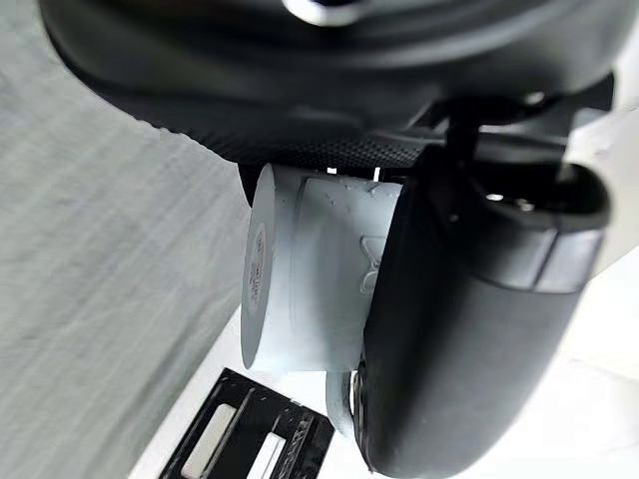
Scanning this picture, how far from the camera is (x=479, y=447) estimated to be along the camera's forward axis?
0.181 ft

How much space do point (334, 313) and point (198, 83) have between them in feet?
0.175

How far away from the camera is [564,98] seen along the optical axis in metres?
0.044

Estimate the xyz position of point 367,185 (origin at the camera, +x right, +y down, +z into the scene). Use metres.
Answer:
(0.010, -0.020, 0.084)

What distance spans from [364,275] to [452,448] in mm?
39

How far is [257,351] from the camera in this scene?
7.5 centimetres

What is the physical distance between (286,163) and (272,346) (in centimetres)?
4.9

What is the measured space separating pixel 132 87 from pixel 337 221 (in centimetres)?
4.7

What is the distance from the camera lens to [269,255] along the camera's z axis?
0.074 meters

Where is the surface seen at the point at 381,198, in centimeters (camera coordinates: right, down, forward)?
(1.4, -1.6, 8.3)

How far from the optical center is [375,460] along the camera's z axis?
0.065 meters

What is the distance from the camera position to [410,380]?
51mm

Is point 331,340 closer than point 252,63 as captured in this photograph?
No

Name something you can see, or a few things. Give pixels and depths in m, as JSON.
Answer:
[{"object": "cup", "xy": [311, 280], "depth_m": 0.072}]

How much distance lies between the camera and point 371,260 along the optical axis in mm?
74

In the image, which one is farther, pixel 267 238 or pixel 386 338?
pixel 267 238

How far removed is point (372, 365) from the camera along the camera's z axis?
0.062 meters
